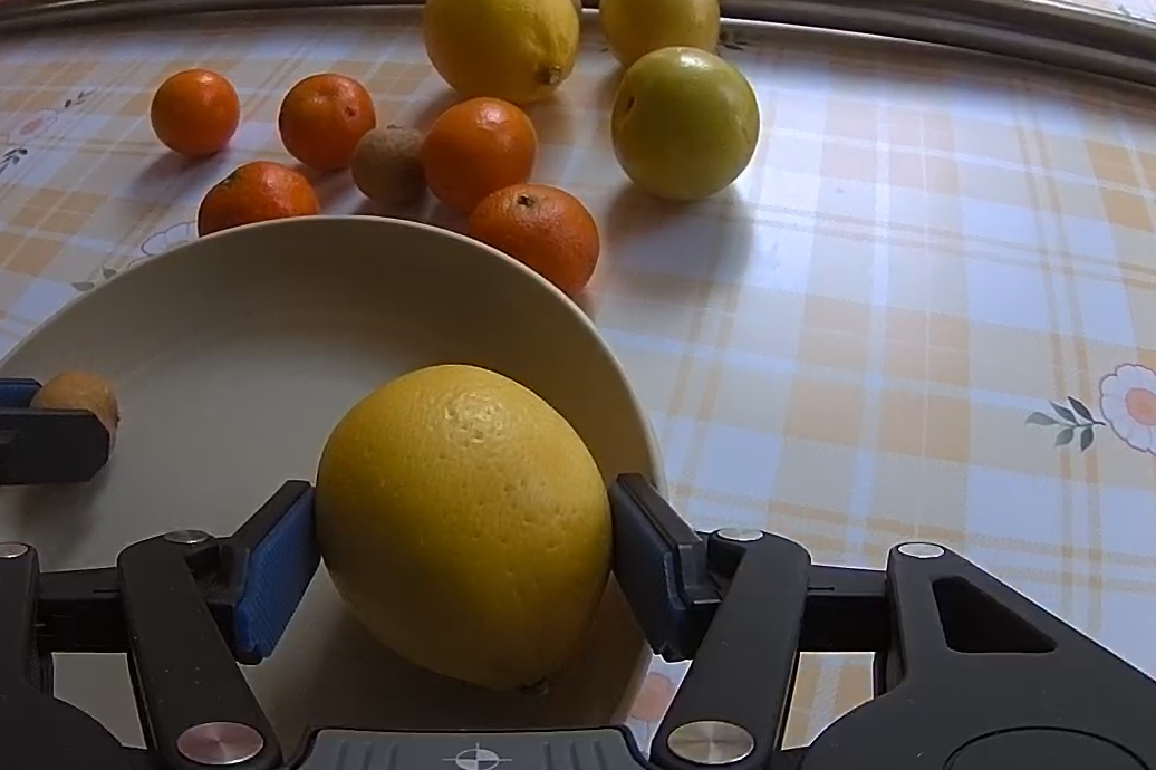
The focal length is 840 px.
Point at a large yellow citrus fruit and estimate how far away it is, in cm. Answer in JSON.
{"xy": [465, 523], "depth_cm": 11.7}
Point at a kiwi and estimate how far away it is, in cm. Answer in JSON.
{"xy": [82, 395], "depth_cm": 20.8}
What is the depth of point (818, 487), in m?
0.18
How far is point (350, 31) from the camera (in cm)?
38.2
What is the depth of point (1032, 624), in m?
0.06
